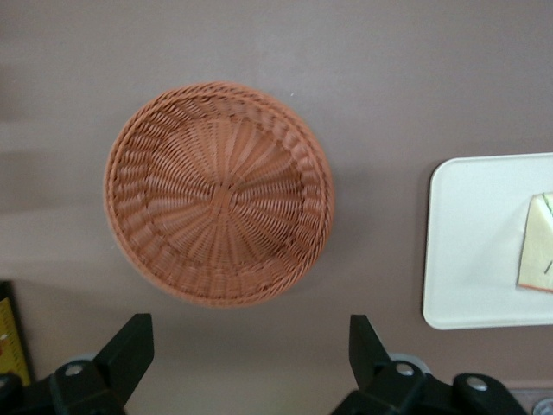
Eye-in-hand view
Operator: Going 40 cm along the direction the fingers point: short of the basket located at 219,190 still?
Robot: Nope
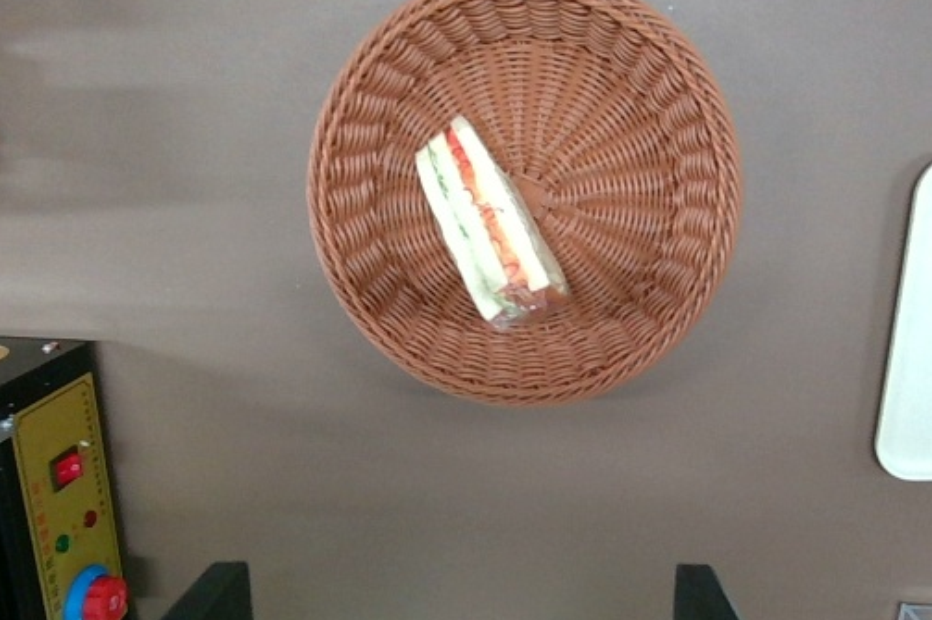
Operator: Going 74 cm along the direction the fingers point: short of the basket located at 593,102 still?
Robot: Nope
